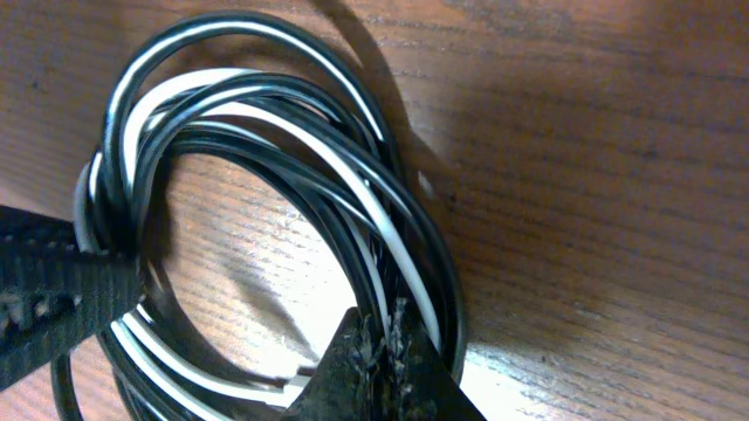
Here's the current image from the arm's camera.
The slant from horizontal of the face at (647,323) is 0 degrees.
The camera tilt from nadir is 22 degrees.
